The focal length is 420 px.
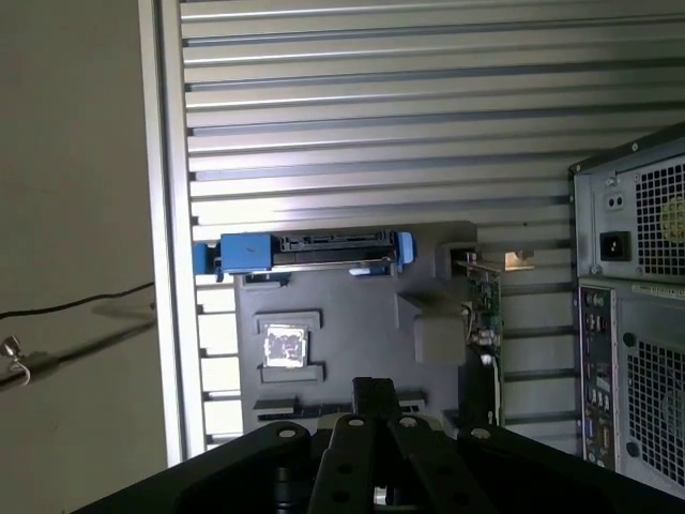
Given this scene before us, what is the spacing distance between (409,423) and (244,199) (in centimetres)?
30.3

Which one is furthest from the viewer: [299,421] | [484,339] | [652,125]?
[652,125]

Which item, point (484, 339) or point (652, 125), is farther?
point (652, 125)

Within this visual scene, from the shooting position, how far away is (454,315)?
239 millimetres

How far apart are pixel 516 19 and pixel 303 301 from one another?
0.314m

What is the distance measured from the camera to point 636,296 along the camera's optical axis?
0.986 feet

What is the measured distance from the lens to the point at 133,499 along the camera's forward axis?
0.252 ft

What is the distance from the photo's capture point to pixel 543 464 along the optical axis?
91 millimetres

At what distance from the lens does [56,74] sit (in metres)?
1.163

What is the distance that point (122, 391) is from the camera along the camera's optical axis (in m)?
1.191

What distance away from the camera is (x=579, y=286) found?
36.8 cm

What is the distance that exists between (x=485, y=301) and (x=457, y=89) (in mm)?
193

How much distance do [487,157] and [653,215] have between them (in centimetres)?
13.5

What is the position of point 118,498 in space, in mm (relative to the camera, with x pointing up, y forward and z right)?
(-44, 77, -41)

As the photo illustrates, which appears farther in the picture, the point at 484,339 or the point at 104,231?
the point at 104,231

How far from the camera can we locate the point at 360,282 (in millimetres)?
371

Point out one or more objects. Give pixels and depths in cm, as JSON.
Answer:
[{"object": "grey holder", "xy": [343, 311], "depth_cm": 37.2}, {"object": "desk", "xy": [375, 107], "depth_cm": 37.6}]

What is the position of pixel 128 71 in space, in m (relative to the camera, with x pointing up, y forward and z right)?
(0.529, 1.164, -0.596)
